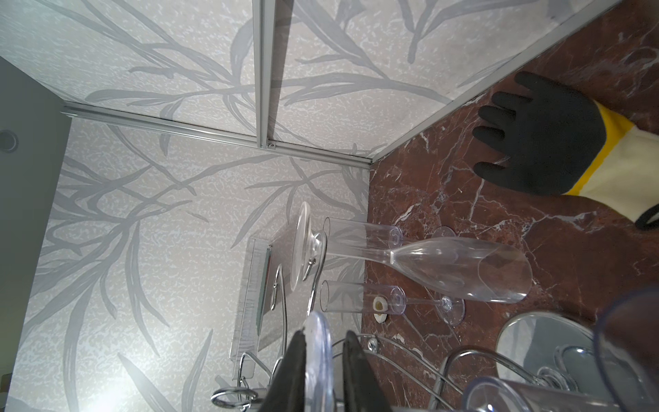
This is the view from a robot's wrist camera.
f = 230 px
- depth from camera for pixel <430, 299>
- The depth is 47.7 cm.
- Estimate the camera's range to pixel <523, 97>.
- Pixel <523, 97> sits about 32.1 cm away.
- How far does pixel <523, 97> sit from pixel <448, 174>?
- They're about 16.9 cm apart.
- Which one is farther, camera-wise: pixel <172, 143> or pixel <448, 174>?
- I'd go with pixel <172, 143>.
